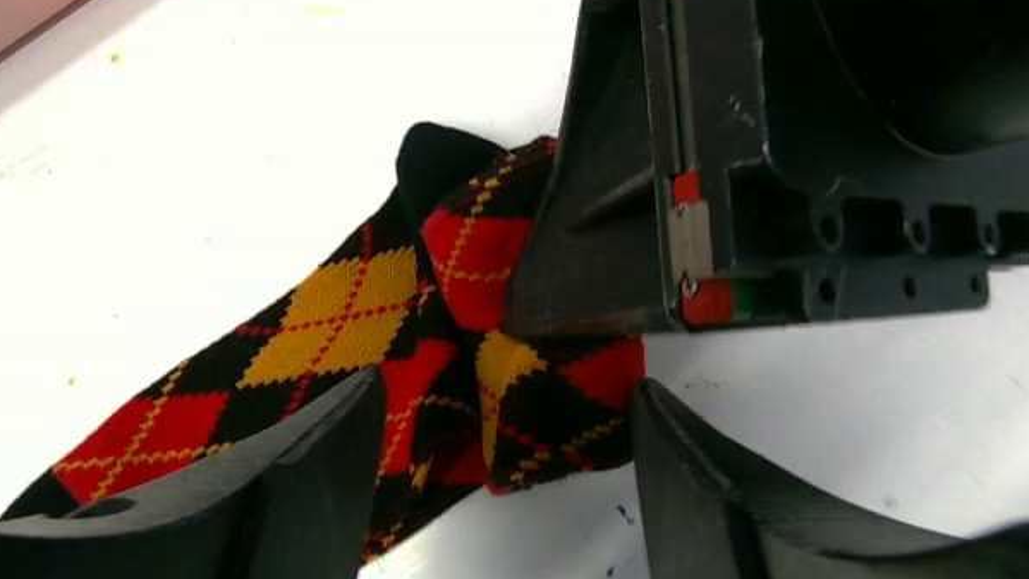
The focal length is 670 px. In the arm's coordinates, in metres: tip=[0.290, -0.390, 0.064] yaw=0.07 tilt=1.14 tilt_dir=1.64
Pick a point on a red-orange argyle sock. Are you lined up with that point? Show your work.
Red-orange argyle sock: pixel (493, 409)
Where the gripper would land if lowered straight down: (509, 393)
Error right in the image ~ -0.004 m
Error up in the image ~ -0.003 m
Image right, in the arm's axes = (cos(yaw), sin(yaw)) = (cos(0.07), sin(0.07)) = (0.998, 0.070)
Image up, in the arm's axes = (-sin(yaw), cos(yaw)) = (-0.070, 0.998)
Move = error right * image right + error up * image up = -0.004 * (0.998, 0.070) + (-0.003) * (-0.070, 0.998) = (-0.004, -0.003) m
Target = tip + move = (0.290, -0.390) + (-0.004, -0.003) = (0.286, -0.393) m
Distance to move = sqrt((-0.004)**2 + (-0.003)**2) = 0.005 m
Lined up (within 0.02 m)? 0.005 < 0.02, so yes
